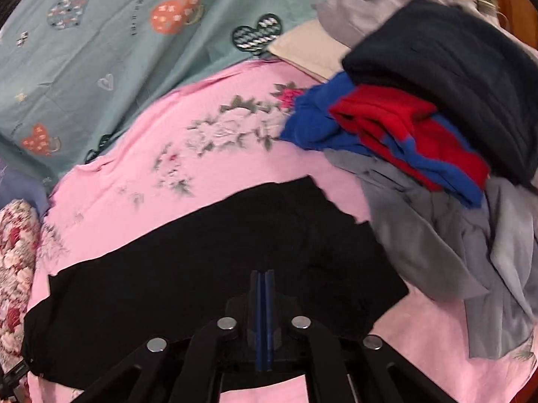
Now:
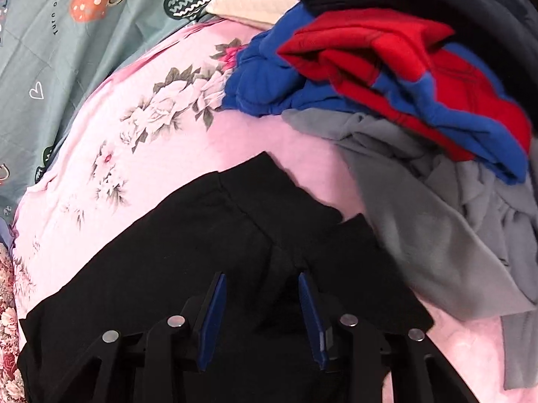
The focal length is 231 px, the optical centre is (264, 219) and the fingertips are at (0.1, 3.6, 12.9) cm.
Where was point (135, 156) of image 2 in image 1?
[202, 161]
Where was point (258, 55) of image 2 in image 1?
[313, 105]
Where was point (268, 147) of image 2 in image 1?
[311, 172]
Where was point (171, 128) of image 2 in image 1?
[236, 145]
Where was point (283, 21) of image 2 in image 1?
[334, 84]
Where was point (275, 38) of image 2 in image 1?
[327, 97]
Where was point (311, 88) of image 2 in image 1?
[345, 136]
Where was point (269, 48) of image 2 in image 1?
[322, 103]
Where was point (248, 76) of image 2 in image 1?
[304, 120]
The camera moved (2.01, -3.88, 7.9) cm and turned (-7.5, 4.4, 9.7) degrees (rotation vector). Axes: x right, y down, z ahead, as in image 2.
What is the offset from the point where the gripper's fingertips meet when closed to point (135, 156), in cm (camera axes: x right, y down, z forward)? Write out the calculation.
Same point in image 1: (202, 161)
Lens distortion: too large to triangulate
Depth ~ 26.1 cm
Right of the camera ~ -16.8 cm
Down from the camera ~ -8.3 cm
From the fingertips = (right, down, depth) - fingertips = (-16.8, -8.3, 26.1) - (0.1, 3.6, 12.9) = (-16.9, -11.9, 13.2) cm
If I closed now, would that point be between the fingertips? no
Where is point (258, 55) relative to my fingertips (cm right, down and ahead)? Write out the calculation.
Same point in image 1: (313, 105)
Lens distortion: too large to triangulate
Depth ~ 18.6 cm
Right of the camera ~ -0.5 cm
Down from the camera ~ -16.1 cm
From the fingertips = (right, down, depth) - fingertips = (-0.5, -16.1, 18.6) - (0.1, 3.6, 12.9) = (-0.6, -19.7, 5.7) cm
If I closed now, would that point be between the fingertips? no
